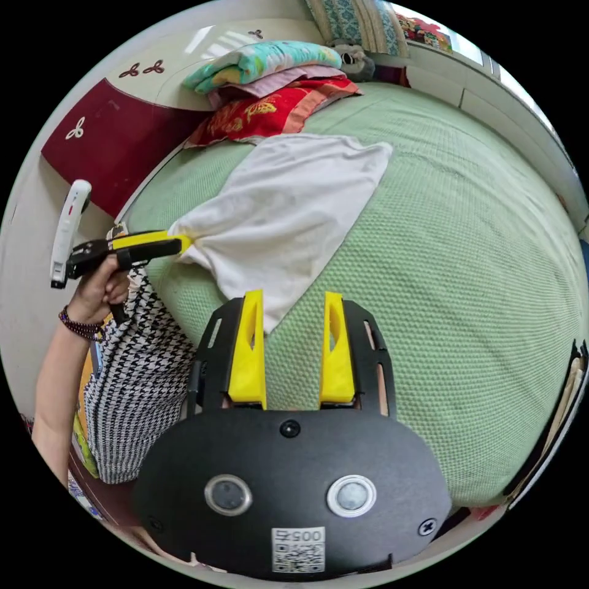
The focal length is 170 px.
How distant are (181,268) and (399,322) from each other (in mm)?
351

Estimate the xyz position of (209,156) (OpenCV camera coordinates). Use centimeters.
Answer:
(-26.5, -42.9, 37.8)

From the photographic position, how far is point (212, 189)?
31.1cm

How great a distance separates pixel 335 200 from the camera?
8.47 inches

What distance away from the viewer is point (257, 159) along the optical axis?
28.3 cm

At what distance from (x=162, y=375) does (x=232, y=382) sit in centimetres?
63.5

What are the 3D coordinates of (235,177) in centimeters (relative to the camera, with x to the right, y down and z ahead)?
(-11.5, -22.9, 26.9)

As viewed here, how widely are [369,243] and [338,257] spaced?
0.142ft

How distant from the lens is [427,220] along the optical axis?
0.181 meters

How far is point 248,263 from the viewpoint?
0.759ft

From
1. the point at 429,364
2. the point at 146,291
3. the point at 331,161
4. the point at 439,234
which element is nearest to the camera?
the point at 429,364

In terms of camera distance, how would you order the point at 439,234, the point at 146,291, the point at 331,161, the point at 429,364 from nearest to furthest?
the point at 429,364, the point at 439,234, the point at 331,161, the point at 146,291

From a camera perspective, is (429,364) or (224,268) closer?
(429,364)

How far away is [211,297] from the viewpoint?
24.3 cm

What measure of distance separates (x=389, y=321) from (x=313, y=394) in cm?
12.0

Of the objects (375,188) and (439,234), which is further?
(375,188)

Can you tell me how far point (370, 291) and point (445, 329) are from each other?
107 millimetres

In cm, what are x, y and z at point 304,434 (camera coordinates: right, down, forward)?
(0.2, 4.2, 4.3)

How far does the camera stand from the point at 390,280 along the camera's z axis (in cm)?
18.3

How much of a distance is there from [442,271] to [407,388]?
0.147m

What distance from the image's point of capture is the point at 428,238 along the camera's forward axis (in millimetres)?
177

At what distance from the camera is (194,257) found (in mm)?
238

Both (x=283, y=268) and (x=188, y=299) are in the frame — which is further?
(x=188, y=299)
